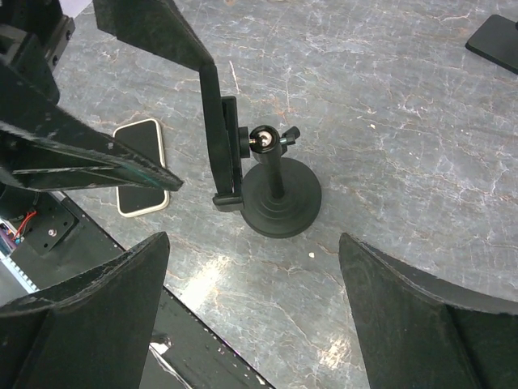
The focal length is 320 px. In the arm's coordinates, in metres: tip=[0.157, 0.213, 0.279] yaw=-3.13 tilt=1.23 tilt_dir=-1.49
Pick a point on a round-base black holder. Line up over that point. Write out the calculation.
Round-base black holder: pixel (281, 190)
Going straight down, the gripper lands at: (290, 285)
Offset right in the image ≈ -0.005 m
Offset up in the image ≈ 0.112 m
Image right, in the arm's axes = (cos(yaw), sin(yaw)) = (cos(-3.13), sin(-3.13)) = (-1.000, -0.012)
Image up, in the arm's axes = (-sin(yaw), cos(yaw)) = (0.012, -1.000)
Move = offset right * image right + offset up * image up = -0.005 * (-1.000, -0.012) + 0.112 * (0.012, -1.000) = (0.006, -0.112) m
New position = tip + move = (0.157, 0.213) + (0.006, -0.112) = (0.163, 0.101) m
Length of the move = sqrt(0.006^2 + (-0.112)^2) = 0.112 m
Lined up already (within 0.02 m)? 0.112 >= 0.02, so no
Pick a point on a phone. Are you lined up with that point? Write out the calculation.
Phone: pixel (141, 135)
Going straight down, the gripper lands at: (290, 285)
Offset right in the image ≈ -0.221 m
Offset up in the image ≈ 0.226 m
Image right, in the arm's axes = (cos(yaw), sin(yaw)) = (cos(-3.13), sin(-3.13)) = (-1.000, -0.012)
Image up, in the arm's axes = (-sin(yaw), cos(yaw)) = (0.012, -1.000)
Move = offset right * image right + offset up * image up = -0.221 * (-1.000, -0.012) + 0.226 * (0.012, -1.000) = (0.224, -0.223) m
New position = tip + move = (0.157, 0.213) + (0.224, -0.223) = (0.381, -0.010) m
Length of the move = sqrt(0.224^2 + (-0.223)^2) = 0.316 m
Lined up (within 0.02 m)? 0.316 >= 0.02, so no
